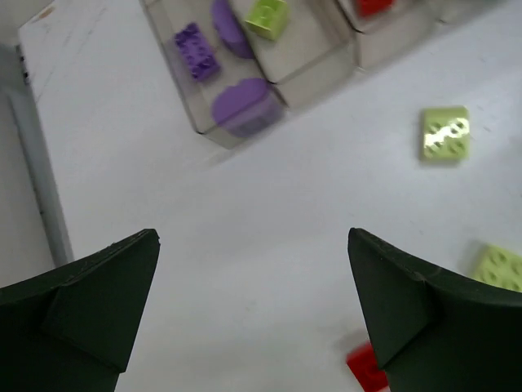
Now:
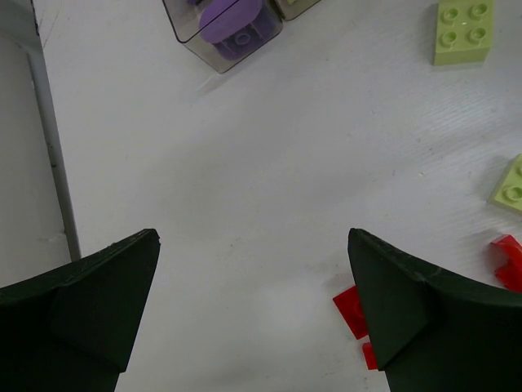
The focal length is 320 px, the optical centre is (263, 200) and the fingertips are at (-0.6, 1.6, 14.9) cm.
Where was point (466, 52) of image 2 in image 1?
[448, 158]
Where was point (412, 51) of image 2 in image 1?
[402, 150]
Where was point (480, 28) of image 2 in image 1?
[459, 142]
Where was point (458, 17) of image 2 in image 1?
[441, 130]
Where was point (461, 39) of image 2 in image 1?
[444, 148]
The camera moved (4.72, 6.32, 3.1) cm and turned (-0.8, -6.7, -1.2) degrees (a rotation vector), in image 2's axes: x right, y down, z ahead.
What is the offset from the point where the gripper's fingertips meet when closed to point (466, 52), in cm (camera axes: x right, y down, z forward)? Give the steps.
In image 1: (448, 158)
Lens distortion: small
With the camera's turn undone = (448, 158) rotated by (0.8, 6.7, 1.2) degrees = (503, 154)
Parallax in y = 154 - 52 = 102 px
Pixels from centre = 154 - 200 = -46 px
Depth = (focal length × move down - pixels from centre × move ahead) / parallax = (320 × 6.32 - (-46) × 3.1) / 102 = (2022.4 - (-142.6)) / 102 = 2165 / 102 = 21.2 cm
Right of the camera ≈ 13.7 cm
Down from the camera ≈ -10.0 cm
Offset = (right, down, depth) - fingertips = (13.7, -10.0, 21.2) - (-0.6, 1.6, 14.9) = (14.3, -11.6, 6.3) cm
Between the fingers? no
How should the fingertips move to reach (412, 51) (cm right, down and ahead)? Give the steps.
In image 1: (402, 150)
Lens distortion: small
With the camera's turn undone = (402, 150) rotated by (0.8, 6.7, 1.2) degrees = (451, 146)
Parallax in y = 146 - 51 = 95 px
Pixels from centre = 146 - 200 = -54 px
Depth = (focal length × move down - pixels from centre × move ahead) / parallax = (320 × 6.32 - (-54) × 3.1) / 95 = (2022.4 - (-167.4)) / 95 = 2189.8 / 95 = 23.1 cm
Right of the camera ≈ 10.9 cm
Down from the camera ≈ -10.9 cm
Offset = (right, down, depth) - fingertips = (10.9, -10.9, 23.1) - (-0.6, 1.6, 14.9) = (11.5, -12.5, 8.2) cm
Between the fingers? no
